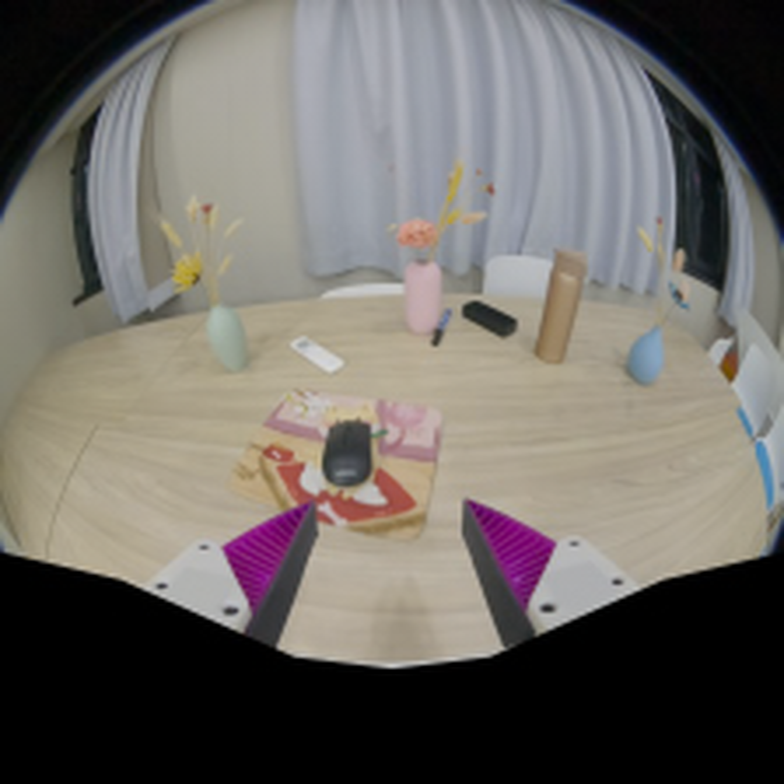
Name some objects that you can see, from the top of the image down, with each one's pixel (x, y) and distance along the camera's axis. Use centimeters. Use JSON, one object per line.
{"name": "dried flower", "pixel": [418, 232], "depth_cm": 44.5}
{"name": "brown bottle", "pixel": [568, 267], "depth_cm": 41.3}
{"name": "white chair", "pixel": [505, 274], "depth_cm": 105.3}
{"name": "pink vase", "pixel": [421, 278], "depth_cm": 52.7}
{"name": "blue vase", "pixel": [225, 334], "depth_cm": 47.6}
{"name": "white remote control", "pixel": [309, 348], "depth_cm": 57.3}
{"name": "blue vase", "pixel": [645, 358], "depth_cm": 43.3}
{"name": "black computer mouse", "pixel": [348, 446], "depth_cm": 35.2}
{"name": "colorful mouse pad", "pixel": [278, 467], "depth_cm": 37.6}

